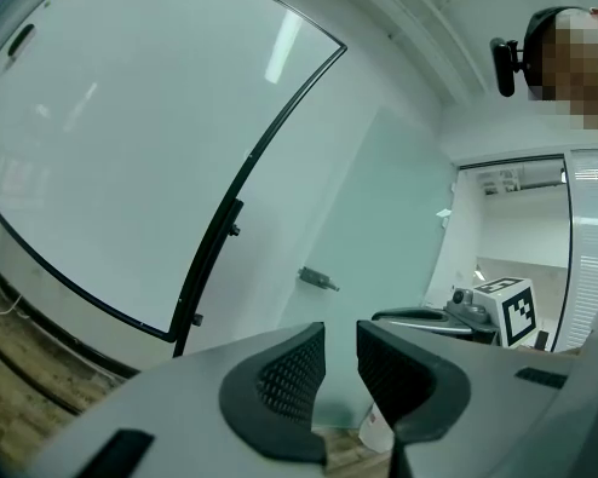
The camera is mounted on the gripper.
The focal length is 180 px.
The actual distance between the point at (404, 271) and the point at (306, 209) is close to 28.9 inches.
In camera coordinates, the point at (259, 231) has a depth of 37.1 inches.
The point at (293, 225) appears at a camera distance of 38.8 inches.
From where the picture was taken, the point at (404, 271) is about 40.8 inches away.
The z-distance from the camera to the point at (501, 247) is 60.0 inches.
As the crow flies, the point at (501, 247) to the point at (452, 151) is 66.5 inches.
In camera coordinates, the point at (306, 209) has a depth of 39.2 inches.
